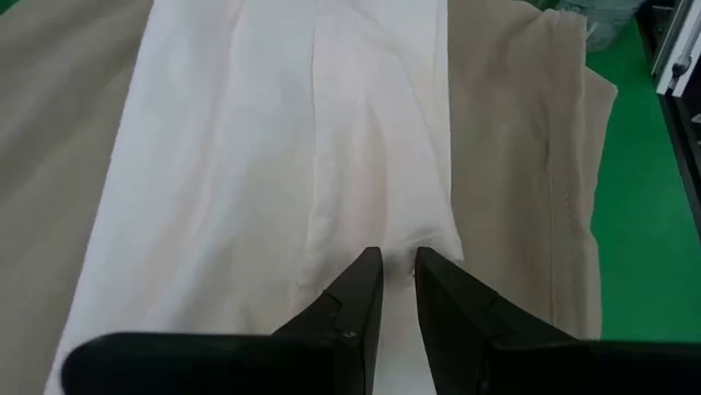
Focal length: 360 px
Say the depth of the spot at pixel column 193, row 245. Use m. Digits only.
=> 0.115
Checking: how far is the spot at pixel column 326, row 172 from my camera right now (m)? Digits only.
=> 0.126
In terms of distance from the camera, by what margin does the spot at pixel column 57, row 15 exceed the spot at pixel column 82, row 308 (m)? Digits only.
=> 0.056
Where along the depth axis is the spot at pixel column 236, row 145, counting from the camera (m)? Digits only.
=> 0.128
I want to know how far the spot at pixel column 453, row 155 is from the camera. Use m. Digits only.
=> 0.143
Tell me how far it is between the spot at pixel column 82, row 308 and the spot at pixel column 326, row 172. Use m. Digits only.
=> 0.085
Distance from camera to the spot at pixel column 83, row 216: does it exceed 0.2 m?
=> no
